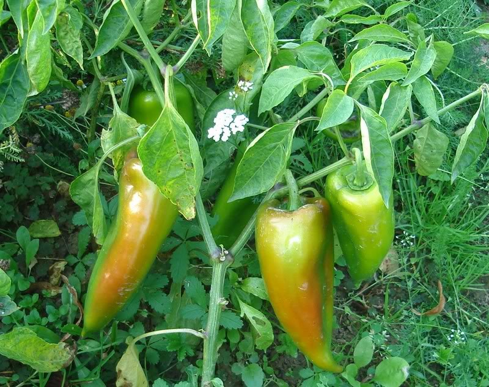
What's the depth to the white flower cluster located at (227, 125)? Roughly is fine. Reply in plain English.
The distance between the lens and the white flower cluster located at (227, 125) is 67 centimetres.

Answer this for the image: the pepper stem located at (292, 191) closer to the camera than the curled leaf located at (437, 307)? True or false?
True.

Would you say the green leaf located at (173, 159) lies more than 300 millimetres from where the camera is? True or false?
True.

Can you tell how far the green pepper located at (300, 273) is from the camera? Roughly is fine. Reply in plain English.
The camera is separated from the green pepper located at (300, 273) by 67 centimetres.

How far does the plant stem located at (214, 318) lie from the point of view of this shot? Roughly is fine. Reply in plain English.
The camera sees the plant stem located at (214, 318) at a depth of 68 centimetres.

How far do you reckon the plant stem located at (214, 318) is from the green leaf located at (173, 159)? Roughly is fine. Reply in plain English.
The estimated distance from the green leaf located at (173, 159) to the plant stem located at (214, 318) is 16 centimetres.

